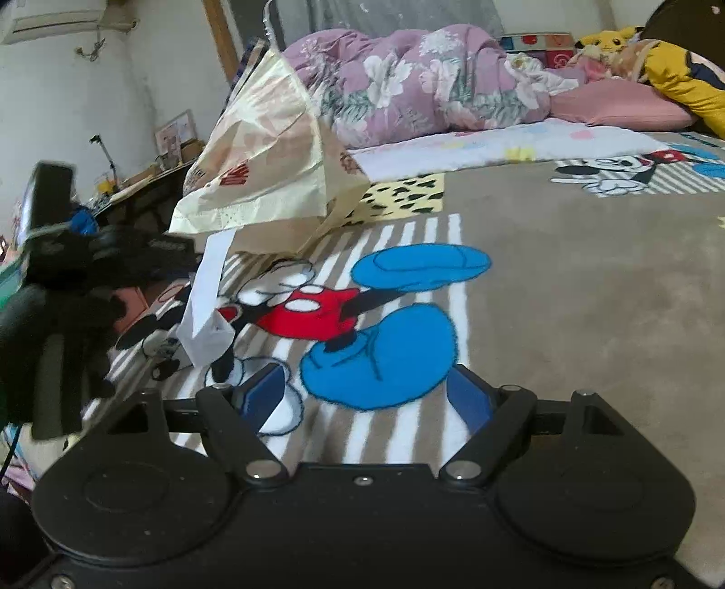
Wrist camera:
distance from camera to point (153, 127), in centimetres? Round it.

192

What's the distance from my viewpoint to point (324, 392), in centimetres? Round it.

19

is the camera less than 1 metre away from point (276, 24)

No.

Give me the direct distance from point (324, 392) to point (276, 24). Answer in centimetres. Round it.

209

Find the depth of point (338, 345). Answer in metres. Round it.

0.22

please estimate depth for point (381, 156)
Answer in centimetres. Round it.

76

